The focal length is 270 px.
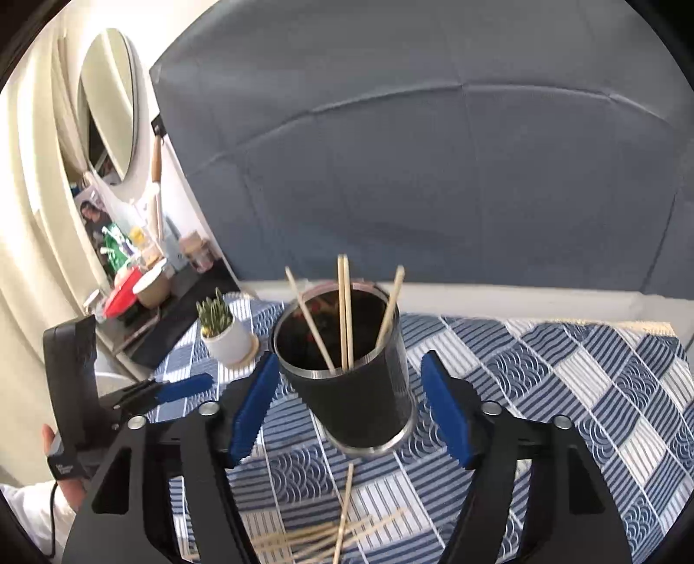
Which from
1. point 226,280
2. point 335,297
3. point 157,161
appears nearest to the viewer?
point 335,297

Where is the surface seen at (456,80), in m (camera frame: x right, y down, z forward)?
(0.132, -0.248, 0.225)

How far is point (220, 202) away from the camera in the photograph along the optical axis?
516 mm

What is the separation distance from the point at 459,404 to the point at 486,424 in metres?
0.012

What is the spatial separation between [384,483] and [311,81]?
507 mm

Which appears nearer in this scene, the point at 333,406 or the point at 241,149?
the point at 333,406

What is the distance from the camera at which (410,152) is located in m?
0.314

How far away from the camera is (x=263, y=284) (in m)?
0.639

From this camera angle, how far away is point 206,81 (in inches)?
12.83

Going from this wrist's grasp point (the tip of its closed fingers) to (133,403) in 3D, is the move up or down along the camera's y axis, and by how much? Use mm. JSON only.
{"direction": "down", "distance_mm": 61}

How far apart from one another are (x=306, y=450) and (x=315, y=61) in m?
0.506

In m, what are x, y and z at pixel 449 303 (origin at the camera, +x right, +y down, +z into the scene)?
(0.167, 0.023, 0.409)

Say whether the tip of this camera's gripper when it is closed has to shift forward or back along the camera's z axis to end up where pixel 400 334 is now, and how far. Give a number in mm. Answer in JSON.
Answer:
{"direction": "forward", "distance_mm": 73}

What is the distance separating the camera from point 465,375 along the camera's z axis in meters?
0.302

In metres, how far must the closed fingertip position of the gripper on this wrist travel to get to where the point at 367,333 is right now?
0.115

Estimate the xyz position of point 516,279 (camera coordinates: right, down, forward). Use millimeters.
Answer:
(275, -15, 369)

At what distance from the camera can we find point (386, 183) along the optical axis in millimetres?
359

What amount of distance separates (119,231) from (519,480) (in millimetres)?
1351

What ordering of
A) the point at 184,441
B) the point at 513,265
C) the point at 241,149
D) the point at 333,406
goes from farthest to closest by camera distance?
the point at 241,149
the point at 513,265
the point at 333,406
the point at 184,441

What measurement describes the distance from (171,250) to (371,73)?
698 millimetres

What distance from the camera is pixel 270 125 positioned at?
0.356 m

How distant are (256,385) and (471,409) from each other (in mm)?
77

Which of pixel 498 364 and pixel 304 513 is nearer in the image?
pixel 304 513

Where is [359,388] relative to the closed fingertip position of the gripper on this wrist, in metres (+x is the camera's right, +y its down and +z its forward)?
(0.009, 0.035, 0.054)

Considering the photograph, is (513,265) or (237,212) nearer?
(513,265)

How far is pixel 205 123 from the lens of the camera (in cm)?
39.1

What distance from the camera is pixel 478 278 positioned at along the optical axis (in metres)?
0.400
